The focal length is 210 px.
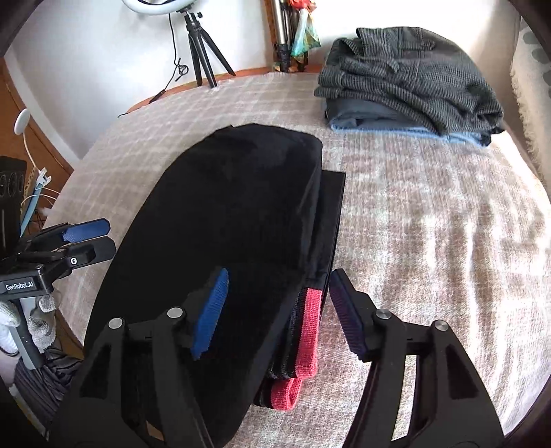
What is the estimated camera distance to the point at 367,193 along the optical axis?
0.183 meters

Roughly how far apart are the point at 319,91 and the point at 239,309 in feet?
0.761

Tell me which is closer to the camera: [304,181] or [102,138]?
[304,181]

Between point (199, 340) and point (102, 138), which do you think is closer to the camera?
point (199, 340)

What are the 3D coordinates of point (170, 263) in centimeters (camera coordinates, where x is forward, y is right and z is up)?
(15.3, -8.5, -3.7)

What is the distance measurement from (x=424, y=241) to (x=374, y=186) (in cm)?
7.0

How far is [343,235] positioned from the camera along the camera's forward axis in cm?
16.6

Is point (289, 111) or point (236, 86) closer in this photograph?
point (289, 111)

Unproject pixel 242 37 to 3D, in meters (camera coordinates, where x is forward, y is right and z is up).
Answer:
(0.372, -0.083, 0.438)

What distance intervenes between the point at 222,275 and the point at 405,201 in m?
0.168

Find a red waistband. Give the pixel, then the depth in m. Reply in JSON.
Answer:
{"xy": [308, 331], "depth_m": 0.116}

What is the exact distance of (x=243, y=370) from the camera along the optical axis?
0.095m

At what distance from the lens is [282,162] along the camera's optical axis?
177 millimetres

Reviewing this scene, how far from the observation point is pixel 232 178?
184mm

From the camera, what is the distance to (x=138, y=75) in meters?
0.493

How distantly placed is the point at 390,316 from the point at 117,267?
21.5 centimetres

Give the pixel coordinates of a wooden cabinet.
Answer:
(34, 145)

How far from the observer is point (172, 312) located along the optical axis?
72mm

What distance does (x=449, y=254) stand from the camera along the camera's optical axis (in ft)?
0.443
